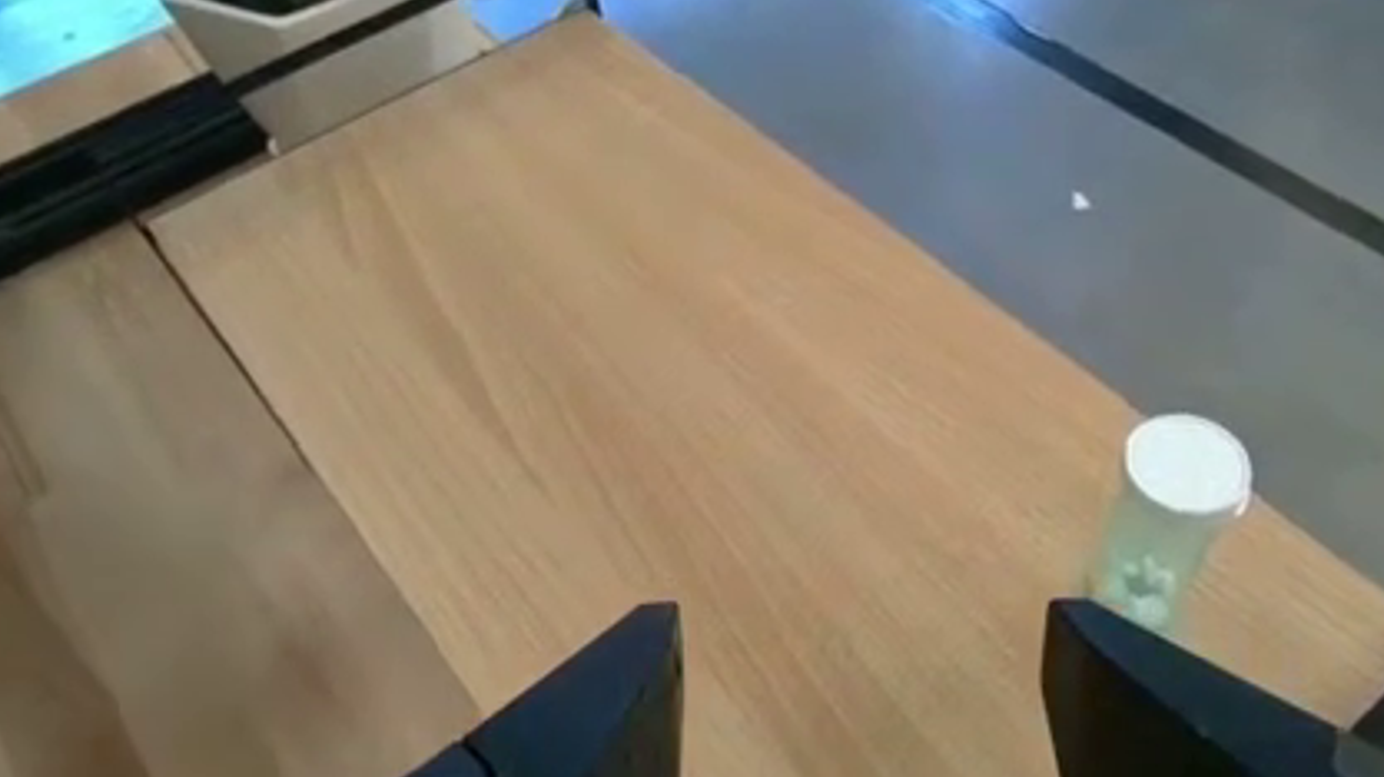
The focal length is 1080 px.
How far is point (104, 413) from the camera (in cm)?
53.8
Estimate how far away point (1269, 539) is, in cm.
28.8
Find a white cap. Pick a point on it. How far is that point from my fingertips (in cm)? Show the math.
Where the fingertips would meet: at (880, 642), depth ≈ 10.9 cm
White cap: at (1189, 463), depth ≈ 23.1 cm
Ahead = object depth − fingertip depth = 23.1 − 10.9 = 12.2 cm
Right of the fingertips ≈ 7.8 cm
Down from the fingertips ≈ -1.8 cm
Total distance = √(ahead² + right² + down²) = √(12.2² + 7.8² + (-1.8)²) = 14.6 cm
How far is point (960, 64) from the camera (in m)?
2.108
